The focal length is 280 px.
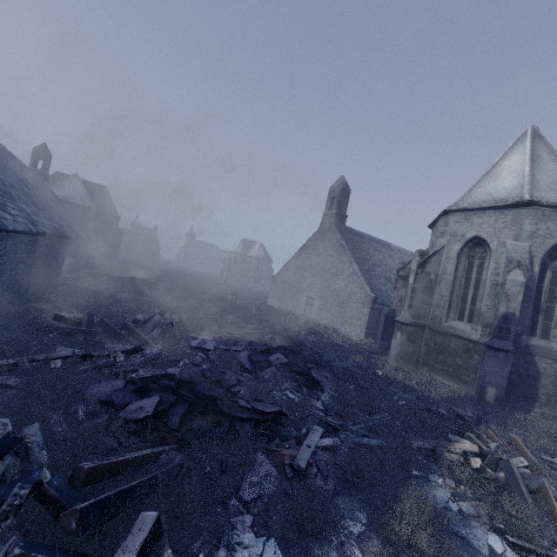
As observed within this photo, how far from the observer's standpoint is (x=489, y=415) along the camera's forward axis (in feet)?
27.6

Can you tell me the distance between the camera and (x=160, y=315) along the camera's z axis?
1091 centimetres

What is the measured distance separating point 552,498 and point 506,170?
12244 mm

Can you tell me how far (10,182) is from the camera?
13.1m

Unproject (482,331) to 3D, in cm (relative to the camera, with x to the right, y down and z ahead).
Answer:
(781, 201, 1066)

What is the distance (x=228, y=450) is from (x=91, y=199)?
171ft

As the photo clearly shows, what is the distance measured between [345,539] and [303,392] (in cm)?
419

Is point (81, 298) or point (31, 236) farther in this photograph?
point (81, 298)

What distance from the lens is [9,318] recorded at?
8.96 metres

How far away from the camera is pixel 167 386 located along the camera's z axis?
491cm

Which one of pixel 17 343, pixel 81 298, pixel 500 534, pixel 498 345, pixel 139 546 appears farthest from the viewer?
pixel 81 298

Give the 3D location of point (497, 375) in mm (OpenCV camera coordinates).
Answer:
(7202, 3193, 9164)

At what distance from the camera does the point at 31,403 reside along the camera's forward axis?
4254 millimetres

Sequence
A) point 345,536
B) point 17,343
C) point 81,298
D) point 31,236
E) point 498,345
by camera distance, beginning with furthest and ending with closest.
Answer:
point 81,298 → point 31,236 → point 498,345 → point 17,343 → point 345,536

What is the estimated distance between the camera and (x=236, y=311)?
68.7 feet

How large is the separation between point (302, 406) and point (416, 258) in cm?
898

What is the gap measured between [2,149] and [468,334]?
34.0m

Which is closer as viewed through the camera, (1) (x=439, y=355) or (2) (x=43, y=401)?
(2) (x=43, y=401)

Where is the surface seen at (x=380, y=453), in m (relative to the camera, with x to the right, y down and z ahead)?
(1.89, 3.25, 5.16)

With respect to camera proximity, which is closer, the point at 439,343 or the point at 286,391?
the point at 286,391

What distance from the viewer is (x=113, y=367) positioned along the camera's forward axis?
617 cm

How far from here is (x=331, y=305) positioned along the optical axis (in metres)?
22.1

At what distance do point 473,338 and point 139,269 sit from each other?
43617mm
